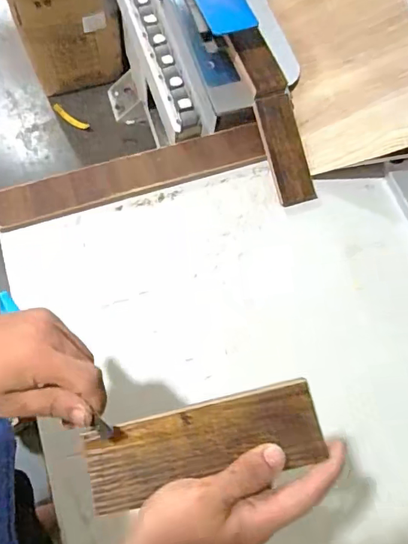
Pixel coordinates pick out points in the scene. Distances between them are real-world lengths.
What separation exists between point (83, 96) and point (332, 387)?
154.9 cm

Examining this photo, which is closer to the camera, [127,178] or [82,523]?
[82,523]

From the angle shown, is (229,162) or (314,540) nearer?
(314,540)

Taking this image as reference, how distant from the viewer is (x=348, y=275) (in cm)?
80.3

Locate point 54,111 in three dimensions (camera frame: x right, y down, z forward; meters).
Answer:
(-0.596, -0.643, 1.823)

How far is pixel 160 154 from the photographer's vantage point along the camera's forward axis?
2.622 ft

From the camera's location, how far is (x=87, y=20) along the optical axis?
152.2 cm

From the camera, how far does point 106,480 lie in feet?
1.207

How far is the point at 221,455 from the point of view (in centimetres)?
37.4

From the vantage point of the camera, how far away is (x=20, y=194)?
2.509 ft

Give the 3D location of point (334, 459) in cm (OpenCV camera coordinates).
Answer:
(9.4, 13.5, 37.6)

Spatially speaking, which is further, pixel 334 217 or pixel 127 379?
pixel 334 217

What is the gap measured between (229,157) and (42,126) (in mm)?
1254

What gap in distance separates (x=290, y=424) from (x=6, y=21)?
2209mm

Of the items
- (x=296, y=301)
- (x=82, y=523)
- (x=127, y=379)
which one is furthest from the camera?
(x=296, y=301)

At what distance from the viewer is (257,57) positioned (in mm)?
781

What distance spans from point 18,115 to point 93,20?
1.708 feet

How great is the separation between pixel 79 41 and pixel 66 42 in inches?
1.86

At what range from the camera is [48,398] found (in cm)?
36.5

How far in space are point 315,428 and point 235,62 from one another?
0.684 m

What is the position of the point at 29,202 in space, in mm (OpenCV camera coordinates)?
(-289, -116, 766)

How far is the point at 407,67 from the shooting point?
2.471 feet

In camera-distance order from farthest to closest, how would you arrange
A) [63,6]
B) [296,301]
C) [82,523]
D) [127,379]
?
[63,6], [296,301], [127,379], [82,523]
